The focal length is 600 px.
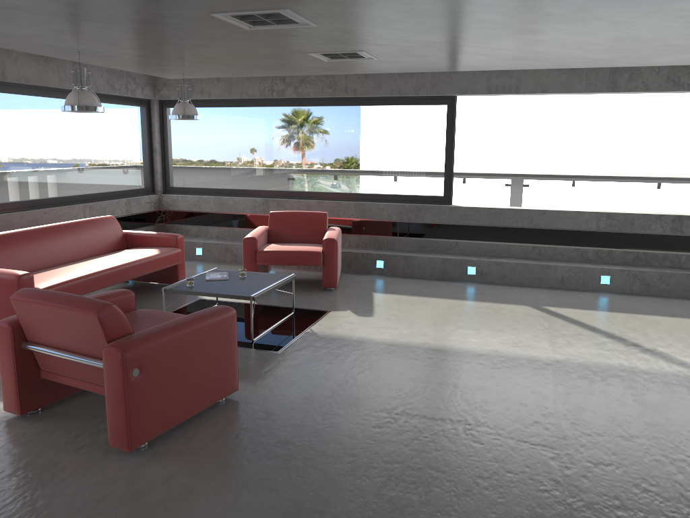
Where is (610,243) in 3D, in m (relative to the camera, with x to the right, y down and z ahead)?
(3.45, -0.20, 7.78)

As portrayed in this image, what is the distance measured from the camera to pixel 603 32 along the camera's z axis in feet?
14.8

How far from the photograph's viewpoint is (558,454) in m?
3.55

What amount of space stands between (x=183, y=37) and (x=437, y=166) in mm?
4462

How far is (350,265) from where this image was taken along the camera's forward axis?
27.9ft

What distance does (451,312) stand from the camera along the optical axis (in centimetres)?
653

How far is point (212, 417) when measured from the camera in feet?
13.1

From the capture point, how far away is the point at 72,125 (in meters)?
8.00

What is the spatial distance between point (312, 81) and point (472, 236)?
3.17 metres

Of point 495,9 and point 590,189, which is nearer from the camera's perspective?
point 495,9

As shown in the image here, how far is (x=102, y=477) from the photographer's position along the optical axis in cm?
325

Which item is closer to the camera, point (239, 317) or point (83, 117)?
point (239, 317)

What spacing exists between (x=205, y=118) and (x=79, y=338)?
255 inches

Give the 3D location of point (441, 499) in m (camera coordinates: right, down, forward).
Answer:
(0.50, 1.24, 3.08)

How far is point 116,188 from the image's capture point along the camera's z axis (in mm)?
8931

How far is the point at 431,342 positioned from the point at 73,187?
5443mm

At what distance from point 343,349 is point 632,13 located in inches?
133

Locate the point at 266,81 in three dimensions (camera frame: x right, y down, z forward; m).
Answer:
(-1.16, -2.62, 8.80)

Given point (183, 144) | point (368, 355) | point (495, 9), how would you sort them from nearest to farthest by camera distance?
point (495, 9)
point (368, 355)
point (183, 144)

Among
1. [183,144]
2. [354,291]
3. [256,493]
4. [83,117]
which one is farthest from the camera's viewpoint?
[183,144]

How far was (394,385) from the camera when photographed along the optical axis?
454 cm

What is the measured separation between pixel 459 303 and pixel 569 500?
3881 millimetres

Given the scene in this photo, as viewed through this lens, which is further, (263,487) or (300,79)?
(300,79)
